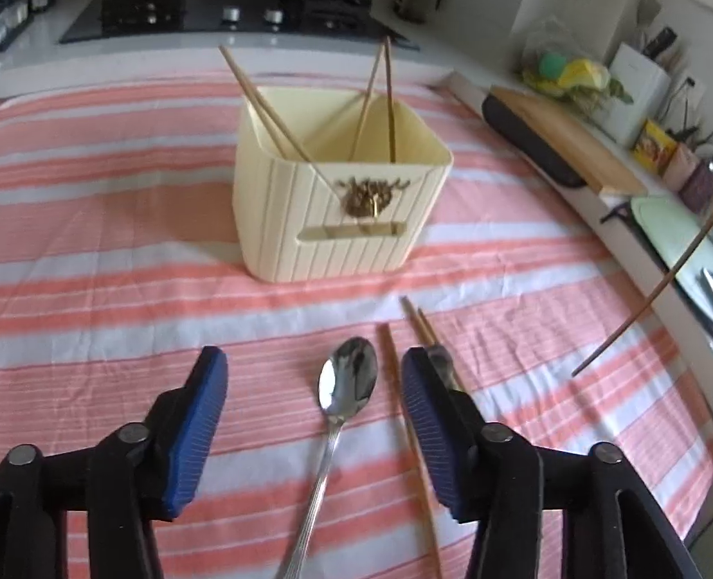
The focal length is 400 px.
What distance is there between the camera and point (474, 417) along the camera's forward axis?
3.41 inches

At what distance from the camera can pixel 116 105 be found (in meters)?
0.445

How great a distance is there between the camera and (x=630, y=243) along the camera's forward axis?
19.19 inches

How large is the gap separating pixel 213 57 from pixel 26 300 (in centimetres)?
48.4

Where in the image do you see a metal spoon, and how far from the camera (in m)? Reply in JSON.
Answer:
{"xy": [346, 390], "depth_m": 0.277}

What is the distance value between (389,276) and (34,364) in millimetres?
321

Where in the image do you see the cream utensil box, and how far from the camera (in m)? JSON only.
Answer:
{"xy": [341, 214], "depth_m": 0.295}

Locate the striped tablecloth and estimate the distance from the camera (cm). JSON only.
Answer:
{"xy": [71, 279], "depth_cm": 27.1}

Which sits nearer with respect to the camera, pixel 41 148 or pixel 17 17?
pixel 41 148

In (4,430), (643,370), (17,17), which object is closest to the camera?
(4,430)

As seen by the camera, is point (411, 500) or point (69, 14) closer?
point (411, 500)

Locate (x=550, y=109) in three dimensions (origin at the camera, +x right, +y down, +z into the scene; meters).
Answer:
(0.416, -0.361, 0.699)

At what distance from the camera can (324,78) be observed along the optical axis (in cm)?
64.3

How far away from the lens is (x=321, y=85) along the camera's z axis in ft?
2.032

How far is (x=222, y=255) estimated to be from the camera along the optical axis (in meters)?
0.337

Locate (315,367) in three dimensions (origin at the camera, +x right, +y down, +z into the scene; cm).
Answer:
(-3.0, 6.0, 29.8)

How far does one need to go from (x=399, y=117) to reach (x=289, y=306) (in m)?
0.207

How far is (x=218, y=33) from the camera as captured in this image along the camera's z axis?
568 millimetres

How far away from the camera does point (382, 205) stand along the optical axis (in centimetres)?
30.2

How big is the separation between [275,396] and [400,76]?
0.679 metres
